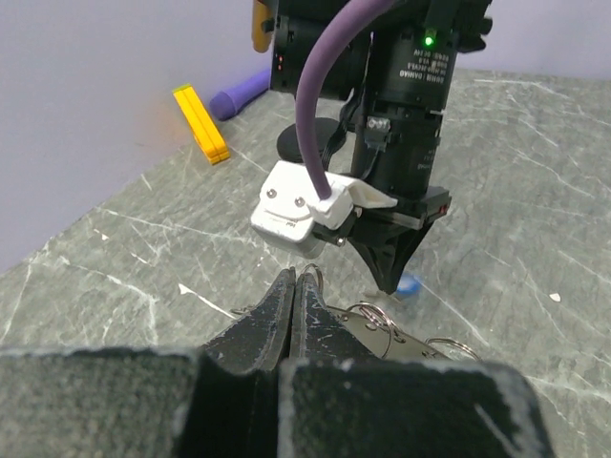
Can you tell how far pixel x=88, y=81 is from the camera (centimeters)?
Around 61.1cm.

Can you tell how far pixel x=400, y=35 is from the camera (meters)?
That's 0.244m.

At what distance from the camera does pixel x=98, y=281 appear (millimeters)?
Roughly 533mm.

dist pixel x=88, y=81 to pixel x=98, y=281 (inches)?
About 11.8in, straight-line.

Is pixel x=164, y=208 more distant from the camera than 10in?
Yes

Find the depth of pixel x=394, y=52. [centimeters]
Maybe 24.9cm.

